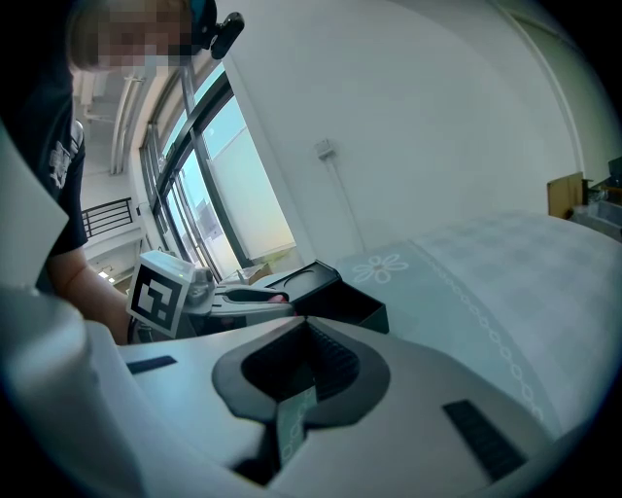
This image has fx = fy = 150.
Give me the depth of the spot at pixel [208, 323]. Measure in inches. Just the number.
5.2
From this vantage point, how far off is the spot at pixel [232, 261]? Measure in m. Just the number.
1.693
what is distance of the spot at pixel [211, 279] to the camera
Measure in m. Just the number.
0.185
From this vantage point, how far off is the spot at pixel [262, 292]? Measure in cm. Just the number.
21.5
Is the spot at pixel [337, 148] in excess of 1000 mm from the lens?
no
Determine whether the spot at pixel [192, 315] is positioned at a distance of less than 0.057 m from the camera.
no
